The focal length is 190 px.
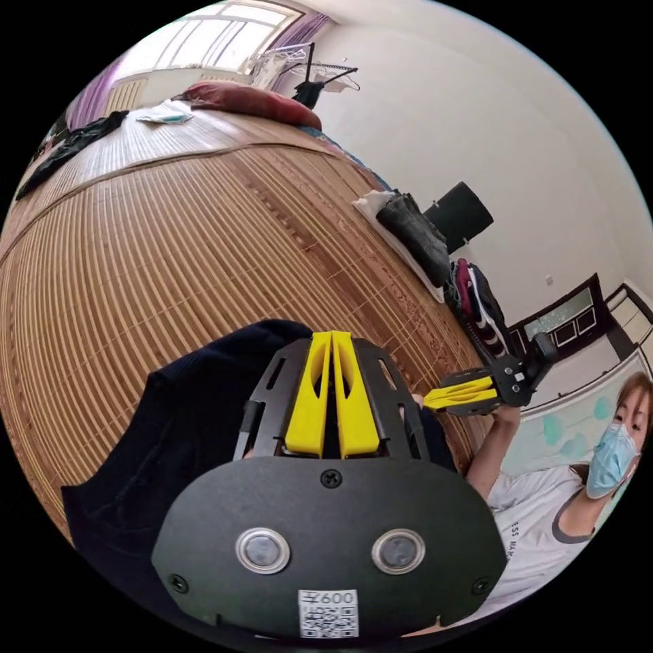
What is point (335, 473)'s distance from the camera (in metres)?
0.049

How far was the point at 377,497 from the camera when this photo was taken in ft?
0.136

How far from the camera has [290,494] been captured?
4.2 cm

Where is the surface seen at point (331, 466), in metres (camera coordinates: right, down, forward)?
(0.000, 0.040, 0.050)

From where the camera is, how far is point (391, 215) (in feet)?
1.532

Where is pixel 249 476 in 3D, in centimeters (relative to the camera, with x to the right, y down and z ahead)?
(-2.4, 4.3, 4.5)

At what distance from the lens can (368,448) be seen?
0.063m

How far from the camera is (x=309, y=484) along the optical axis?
0.045 metres

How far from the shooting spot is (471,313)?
0.594 meters

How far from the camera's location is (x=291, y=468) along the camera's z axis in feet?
0.161

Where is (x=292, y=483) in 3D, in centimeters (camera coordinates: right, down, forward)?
(-1.1, 4.4, 4.5)

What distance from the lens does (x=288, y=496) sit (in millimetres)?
42
